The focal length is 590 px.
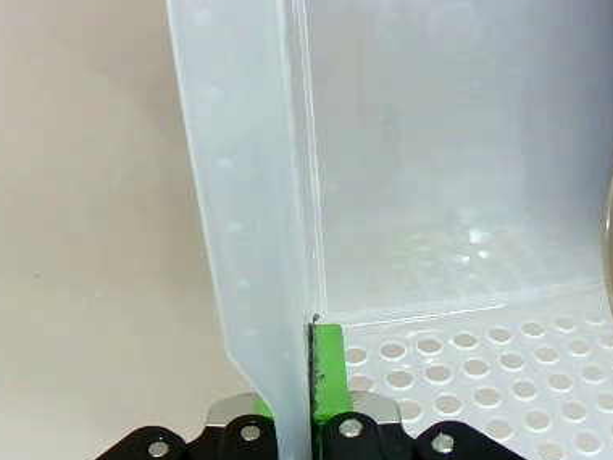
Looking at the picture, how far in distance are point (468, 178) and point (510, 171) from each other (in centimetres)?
1.6

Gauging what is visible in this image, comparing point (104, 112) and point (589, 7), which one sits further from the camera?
point (104, 112)

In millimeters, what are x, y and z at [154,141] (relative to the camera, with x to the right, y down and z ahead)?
(-53, -30, 196)

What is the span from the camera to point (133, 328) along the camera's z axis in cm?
23.9

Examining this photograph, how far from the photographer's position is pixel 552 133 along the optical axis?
0.191 m

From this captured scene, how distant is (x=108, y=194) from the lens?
20.8 centimetres

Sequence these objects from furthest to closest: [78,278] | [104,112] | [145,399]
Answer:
[145,399] → [78,278] → [104,112]

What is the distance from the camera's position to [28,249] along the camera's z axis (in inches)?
8.77

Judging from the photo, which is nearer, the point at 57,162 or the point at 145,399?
the point at 57,162

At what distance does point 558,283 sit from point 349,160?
0.101 m

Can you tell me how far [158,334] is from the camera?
0.240 meters

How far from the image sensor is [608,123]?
0.619 feet

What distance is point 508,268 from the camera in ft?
0.711

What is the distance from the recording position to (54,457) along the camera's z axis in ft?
0.957

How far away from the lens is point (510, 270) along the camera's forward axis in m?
0.217

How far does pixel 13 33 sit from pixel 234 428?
0.510 feet

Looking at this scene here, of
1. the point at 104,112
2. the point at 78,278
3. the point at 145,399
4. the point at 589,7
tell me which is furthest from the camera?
the point at 145,399

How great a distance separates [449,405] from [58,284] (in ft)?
0.531

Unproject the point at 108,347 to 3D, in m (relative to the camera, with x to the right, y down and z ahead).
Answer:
(-0.087, 0.053, 0.245)

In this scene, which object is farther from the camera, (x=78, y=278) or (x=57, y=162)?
(x=78, y=278)

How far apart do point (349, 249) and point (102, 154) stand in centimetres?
9.6

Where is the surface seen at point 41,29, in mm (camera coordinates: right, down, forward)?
(-91, -67, 177)

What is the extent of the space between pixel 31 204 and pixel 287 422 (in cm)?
15.4
